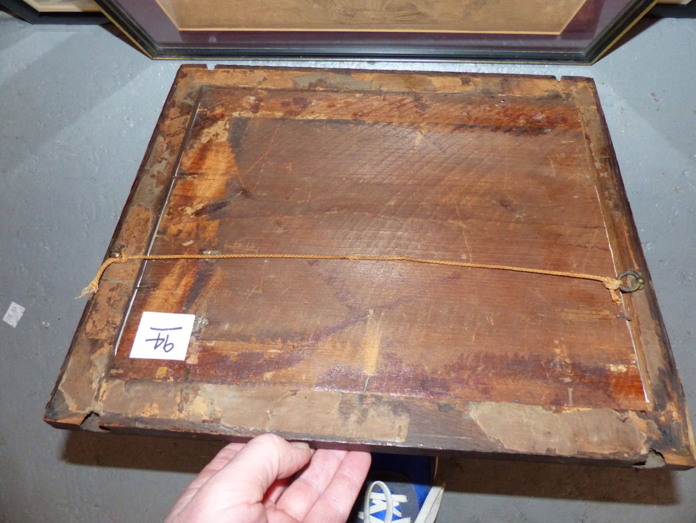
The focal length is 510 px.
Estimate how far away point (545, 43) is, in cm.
51.1
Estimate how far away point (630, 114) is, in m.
0.518
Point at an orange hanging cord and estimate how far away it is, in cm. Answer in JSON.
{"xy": [608, 281], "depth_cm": 34.9}
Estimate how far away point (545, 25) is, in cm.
49.1
